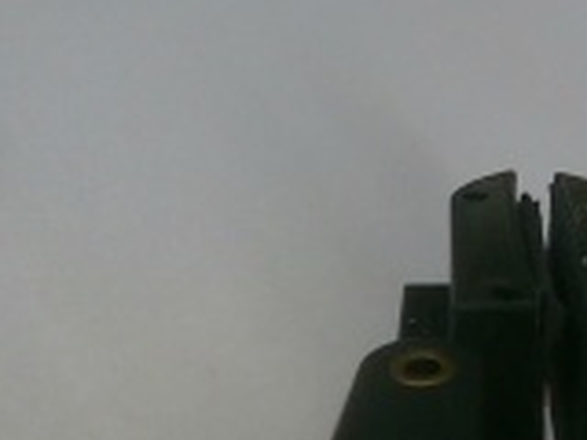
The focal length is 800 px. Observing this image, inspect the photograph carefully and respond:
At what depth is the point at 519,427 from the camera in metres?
0.08

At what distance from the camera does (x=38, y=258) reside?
0.29 meters

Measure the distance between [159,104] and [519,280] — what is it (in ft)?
0.83

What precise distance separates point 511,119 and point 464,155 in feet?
0.09

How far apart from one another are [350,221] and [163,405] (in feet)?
0.29

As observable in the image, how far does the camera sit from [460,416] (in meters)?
0.06

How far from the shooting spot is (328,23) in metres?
0.33

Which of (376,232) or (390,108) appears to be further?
(390,108)

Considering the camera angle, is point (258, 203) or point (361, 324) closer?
point (361, 324)

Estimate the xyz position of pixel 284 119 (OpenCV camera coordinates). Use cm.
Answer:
(-0.2, -3.9, 31.2)

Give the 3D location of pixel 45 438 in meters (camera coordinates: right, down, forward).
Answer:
(-0.072, 0.066, 0.260)

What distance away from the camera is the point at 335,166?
301 mm

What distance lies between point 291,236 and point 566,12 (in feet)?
0.53

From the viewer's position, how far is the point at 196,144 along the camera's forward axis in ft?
1.01

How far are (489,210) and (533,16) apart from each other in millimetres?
266

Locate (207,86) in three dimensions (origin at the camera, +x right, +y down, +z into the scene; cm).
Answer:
(-3.2, -5.2, 32.0)

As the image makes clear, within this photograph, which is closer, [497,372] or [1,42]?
[497,372]

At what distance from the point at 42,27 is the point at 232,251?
0.407 ft

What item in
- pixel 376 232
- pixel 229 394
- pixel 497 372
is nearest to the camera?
pixel 497 372

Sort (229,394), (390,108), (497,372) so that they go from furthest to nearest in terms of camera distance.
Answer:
1. (390,108)
2. (229,394)
3. (497,372)

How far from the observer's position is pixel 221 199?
11.67 inches

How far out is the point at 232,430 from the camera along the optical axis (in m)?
0.26

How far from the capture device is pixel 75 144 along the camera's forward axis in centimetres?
30.9
